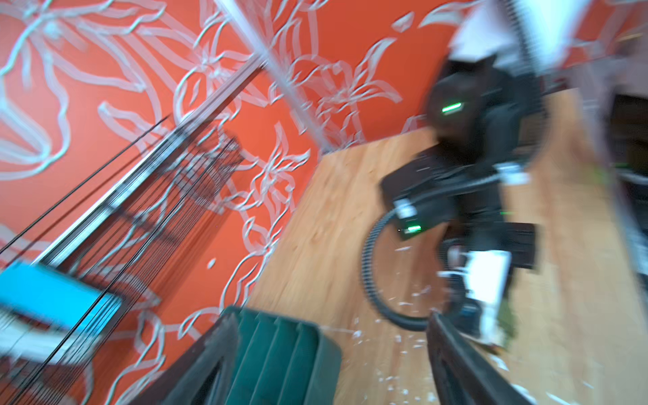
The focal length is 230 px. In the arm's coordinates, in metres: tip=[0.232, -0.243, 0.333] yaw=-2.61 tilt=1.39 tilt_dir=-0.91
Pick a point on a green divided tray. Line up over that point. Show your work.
Green divided tray: pixel (289, 360)
Spot straight below the gripper: below the image
Gap right in the image: about -0.269 m
Gap up in the image: about 0.100 m
Image right, in the arm's axes = (cos(yaw), sin(yaw)) = (cos(-2.61), sin(-2.61)) = (-0.862, -0.507)
Image up, in the arm's axes = (-sin(yaw), cos(yaw)) = (0.507, -0.862)
Move = gap right * image right + gap up * image up = -0.269 * (-0.862, -0.507) + 0.100 * (0.507, -0.862) = (0.283, 0.050) m
New position = tip + move = (0.232, -0.243) + (0.283, 0.050) = (0.515, -0.193) m
Distance to move = sqrt(0.283^2 + 0.050^2) = 0.287 m
Lined up before moving (within 0.02 m)? 0.287 >= 0.02, so no
